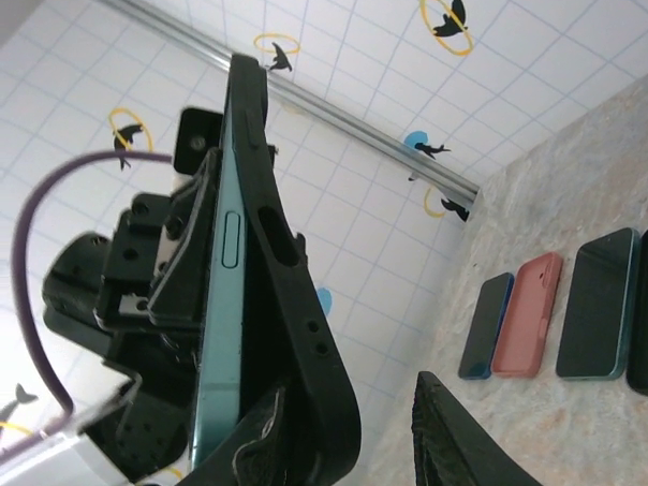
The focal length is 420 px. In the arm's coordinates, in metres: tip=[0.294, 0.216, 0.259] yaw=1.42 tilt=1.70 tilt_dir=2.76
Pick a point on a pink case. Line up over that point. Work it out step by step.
Pink case: pixel (526, 311)
Going straight down, the gripper lands at: (356, 395)
Error right in the picture ≈ -0.011 m (measured parallel to the ground, though from here the point appears right of the landing spot)
Error up in the picture ≈ 0.382 m
Picture right, in the arm's axes = (cos(yaw), sin(yaw)) = (cos(1.42), sin(1.42)) = (0.150, 0.989)
Picture up, in the arm's axes = (-sin(yaw), cos(yaw)) = (-0.989, 0.150)
Move = error right × picture right + error up × picture up = -0.011 × (0.150, 0.989) + 0.382 × (-0.989, 0.150) = (-0.379, 0.046) m
Target = tip + move = (0.294, 0.216) + (-0.379, 0.046) = (-0.085, 0.262) m
Distance to move = √((-0.379)² + 0.046²) = 0.382 m
Already lined up (within 0.02 m)? 0.382 ≥ 0.02, so no
